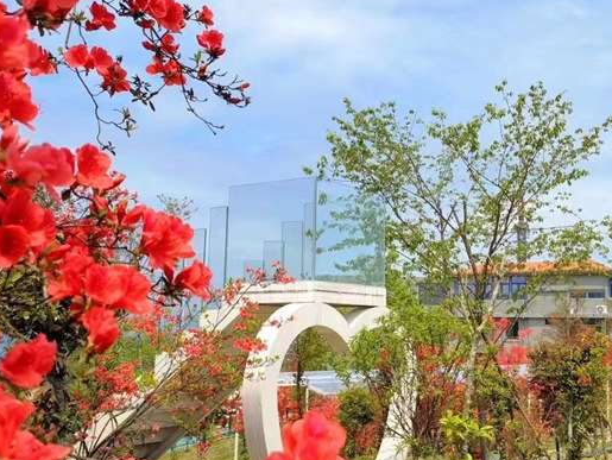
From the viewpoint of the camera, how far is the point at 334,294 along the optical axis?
9682 mm

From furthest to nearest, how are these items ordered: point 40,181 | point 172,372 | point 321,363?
point 321,363, point 172,372, point 40,181

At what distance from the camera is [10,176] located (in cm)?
127

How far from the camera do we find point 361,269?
398 inches

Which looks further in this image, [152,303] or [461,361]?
[461,361]

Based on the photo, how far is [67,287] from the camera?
4.42 ft

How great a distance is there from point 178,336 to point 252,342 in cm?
95

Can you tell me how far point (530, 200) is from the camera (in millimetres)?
7644

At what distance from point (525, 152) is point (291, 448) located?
6989 millimetres

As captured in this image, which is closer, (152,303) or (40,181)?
(40,181)

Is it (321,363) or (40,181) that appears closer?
(40,181)

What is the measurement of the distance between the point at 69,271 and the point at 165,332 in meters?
6.74

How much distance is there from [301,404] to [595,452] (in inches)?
201

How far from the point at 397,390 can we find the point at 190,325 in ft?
7.57

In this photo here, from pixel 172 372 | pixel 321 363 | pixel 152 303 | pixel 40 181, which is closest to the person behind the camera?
pixel 40 181

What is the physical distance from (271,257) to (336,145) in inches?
70.0

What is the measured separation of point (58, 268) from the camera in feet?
4.51

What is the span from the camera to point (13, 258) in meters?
1.26

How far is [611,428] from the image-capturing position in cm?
1330

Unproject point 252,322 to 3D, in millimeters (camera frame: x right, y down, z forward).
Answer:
(-586, 1033, 9014)

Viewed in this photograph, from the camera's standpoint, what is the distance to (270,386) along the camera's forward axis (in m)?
8.55

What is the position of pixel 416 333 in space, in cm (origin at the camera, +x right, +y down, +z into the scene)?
(115, 107, 822)

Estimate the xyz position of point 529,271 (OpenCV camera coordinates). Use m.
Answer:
(2.46, 0.46, 8.59)
